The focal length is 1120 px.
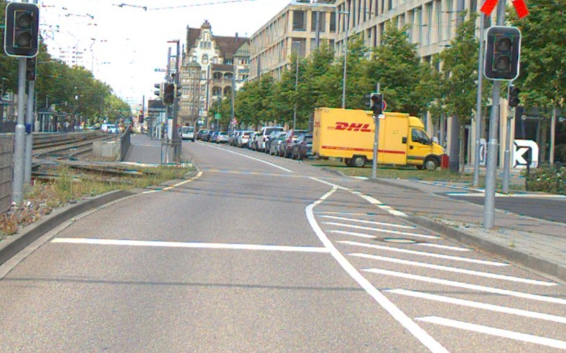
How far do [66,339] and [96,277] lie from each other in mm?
3119

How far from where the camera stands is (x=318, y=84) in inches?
2960

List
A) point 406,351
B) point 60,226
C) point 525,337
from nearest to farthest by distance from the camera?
point 406,351 < point 525,337 < point 60,226

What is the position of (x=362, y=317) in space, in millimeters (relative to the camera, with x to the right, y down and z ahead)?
(627, 1071, 9046)

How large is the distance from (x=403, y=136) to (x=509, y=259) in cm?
4353

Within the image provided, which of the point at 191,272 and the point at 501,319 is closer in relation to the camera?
the point at 501,319

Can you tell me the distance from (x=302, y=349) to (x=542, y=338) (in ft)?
6.42

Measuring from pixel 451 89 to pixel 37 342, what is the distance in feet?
141

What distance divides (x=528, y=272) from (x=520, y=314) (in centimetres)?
323

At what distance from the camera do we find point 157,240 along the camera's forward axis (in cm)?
1434

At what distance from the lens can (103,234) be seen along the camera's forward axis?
49.0ft

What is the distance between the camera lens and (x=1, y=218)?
573 inches

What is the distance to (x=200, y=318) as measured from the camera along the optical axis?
876cm

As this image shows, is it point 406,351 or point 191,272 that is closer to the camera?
point 406,351

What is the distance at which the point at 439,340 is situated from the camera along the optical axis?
8.19 metres

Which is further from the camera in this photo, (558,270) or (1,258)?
(558,270)

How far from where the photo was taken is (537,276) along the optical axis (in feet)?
40.0

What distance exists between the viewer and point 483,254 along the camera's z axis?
1428 centimetres

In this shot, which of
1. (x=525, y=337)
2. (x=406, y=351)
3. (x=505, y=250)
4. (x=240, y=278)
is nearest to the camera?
(x=406, y=351)

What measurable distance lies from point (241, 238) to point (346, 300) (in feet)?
17.4

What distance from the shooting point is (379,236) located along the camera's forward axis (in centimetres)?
1632

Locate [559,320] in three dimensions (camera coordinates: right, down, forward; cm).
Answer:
(223, 111, 930)

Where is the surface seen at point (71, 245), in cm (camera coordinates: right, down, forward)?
(-258, 81, 1355)
